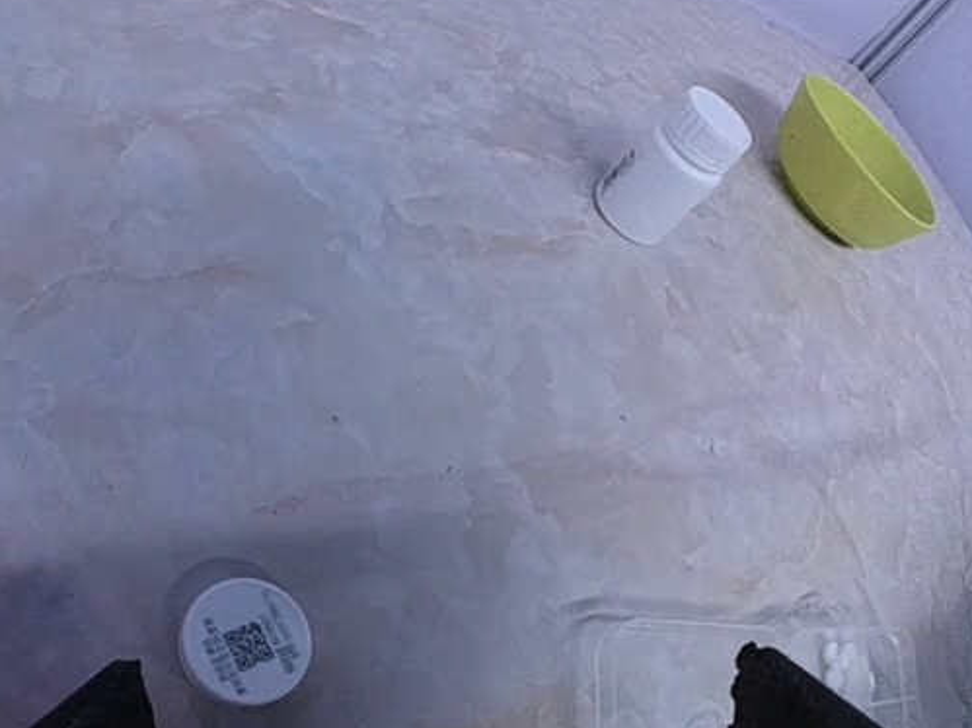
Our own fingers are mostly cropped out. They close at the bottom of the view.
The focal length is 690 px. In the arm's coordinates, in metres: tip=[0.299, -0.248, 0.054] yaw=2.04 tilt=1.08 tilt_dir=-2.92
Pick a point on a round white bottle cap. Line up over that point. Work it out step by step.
Round white bottle cap: pixel (244, 643)
Where the gripper would land: (350, 716)
Offset right in the image ≈ -0.025 m
Offset up in the image ≈ 0.013 m
Image right, in the arm's axes = (cos(yaw), sin(yaw)) = (cos(2.04), sin(2.04)) = (-0.452, 0.892)
Image up, in the arm's axes = (-sin(yaw), cos(yaw)) = (-0.892, -0.452)
Move = offset right × image right + offset up × image up = -0.025 × (-0.452, 0.892) + 0.013 × (-0.892, -0.452) = (0.000, -0.028) m
New position = tip + move = (0.299, -0.248) + (0.000, -0.028) = (0.299, -0.276) m
Distance to move = √(0.000² + (-0.028)²) = 0.028 m
Lined up before the move (within 0.02 m)? 0.028 ≥ 0.02, so no
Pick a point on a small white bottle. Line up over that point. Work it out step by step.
Small white bottle: pixel (672, 170)
Where the gripper would land: (350, 716)
Offset right in the image ≈ 0.094 m
Offset up in the image ≈ 0.165 m
Image right, in the arm's axes = (cos(yaw), sin(yaw)) = (cos(2.04), sin(2.04)) = (-0.452, 0.892)
Image up, in the arm's axes = (-sin(yaw), cos(yaw)) = (-0.892, -0.452)
Move = offset right × image right + offset up × image up = 0.094 × (-0.452, 0.892) + 0.165 × (-0.892, -0.452) = (-0.190, 0.009) m
New position = tip + move = (0.299, -0.248) + (-0.190, 0.009) = (0.109, -0.239) m
Distance to move = √((-0.190)² + 0.009²) = 0.190 m
Lined up before the move (within 0.02 m)? 0.190 ≥ 0.02, so no
